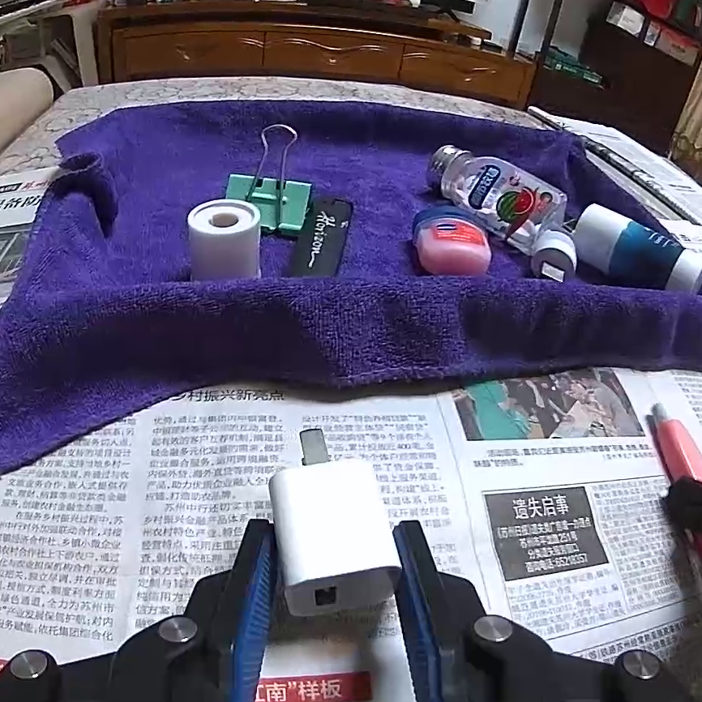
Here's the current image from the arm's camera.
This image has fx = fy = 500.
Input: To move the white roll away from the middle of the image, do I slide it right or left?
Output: left
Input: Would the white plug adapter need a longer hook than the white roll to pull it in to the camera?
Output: no
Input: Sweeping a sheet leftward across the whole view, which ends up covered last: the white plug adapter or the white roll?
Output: the white roll
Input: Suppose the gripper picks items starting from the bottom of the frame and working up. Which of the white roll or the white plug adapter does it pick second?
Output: the white roll
